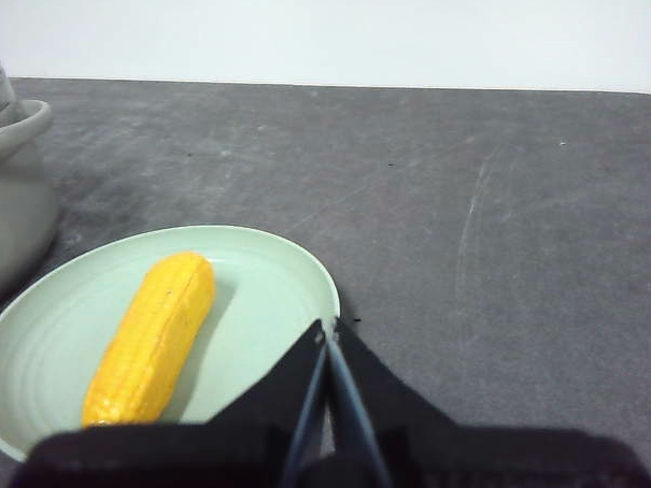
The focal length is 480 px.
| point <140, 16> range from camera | 76.1 cm. |
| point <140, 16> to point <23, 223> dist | 56.5 cm. |
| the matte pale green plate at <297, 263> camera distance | 33.6 cm. |
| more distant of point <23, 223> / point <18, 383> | Point <23, 223>. |
